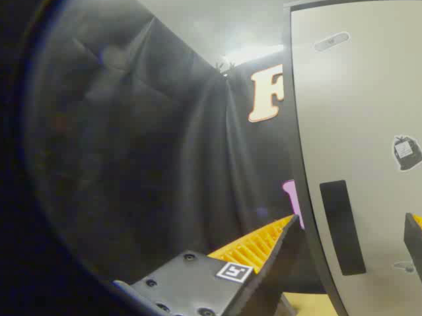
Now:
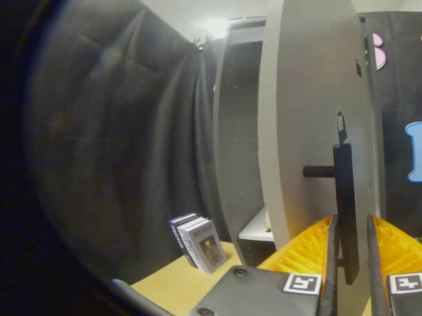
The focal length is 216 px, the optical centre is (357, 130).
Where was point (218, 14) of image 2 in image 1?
[241, 44]
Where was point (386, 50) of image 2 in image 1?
out of view
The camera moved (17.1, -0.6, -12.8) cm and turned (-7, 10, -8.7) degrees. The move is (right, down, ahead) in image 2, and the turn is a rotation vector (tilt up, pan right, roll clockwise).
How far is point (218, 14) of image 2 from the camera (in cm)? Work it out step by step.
In image 1: (241, 44)
Lens distortion: too large to triangulate
Depth ≈ 165.2 cm
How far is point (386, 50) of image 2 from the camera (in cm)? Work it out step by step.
In image 1: out of view, so can't triangulate
Depth ≈ 101.3 cm
